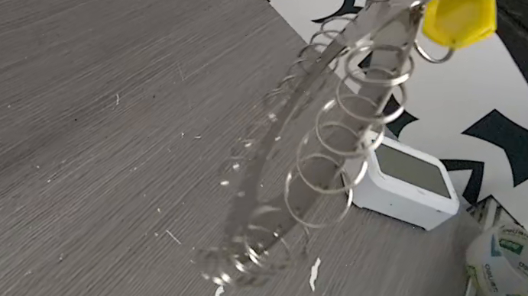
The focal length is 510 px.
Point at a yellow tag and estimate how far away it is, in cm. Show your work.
Position in the image: (461, 15)
Endpoints: (424, 17), (495, 17)
Size in the image = 495 - 424 = 71 px
True size: about 2.6 cm
Distance from the camera = focal length * true size / size in the image = 510 * 2.6 / 71 = 18.7 cm
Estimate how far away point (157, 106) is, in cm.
52.0
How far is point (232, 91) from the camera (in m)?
0.595
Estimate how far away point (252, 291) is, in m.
0.447
